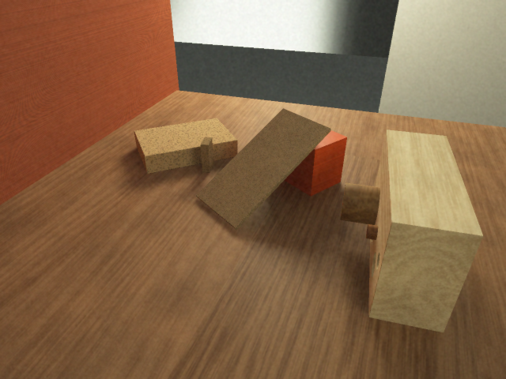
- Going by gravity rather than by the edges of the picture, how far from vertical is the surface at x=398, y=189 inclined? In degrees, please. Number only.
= 90
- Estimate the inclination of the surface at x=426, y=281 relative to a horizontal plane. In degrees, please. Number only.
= 90
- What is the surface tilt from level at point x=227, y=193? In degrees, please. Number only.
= 30
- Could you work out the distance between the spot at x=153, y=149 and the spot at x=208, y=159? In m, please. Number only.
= 0.095
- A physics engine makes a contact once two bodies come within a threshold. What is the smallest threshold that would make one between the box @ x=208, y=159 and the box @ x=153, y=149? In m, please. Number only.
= 0.005
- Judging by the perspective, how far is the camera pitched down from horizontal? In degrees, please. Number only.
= 32
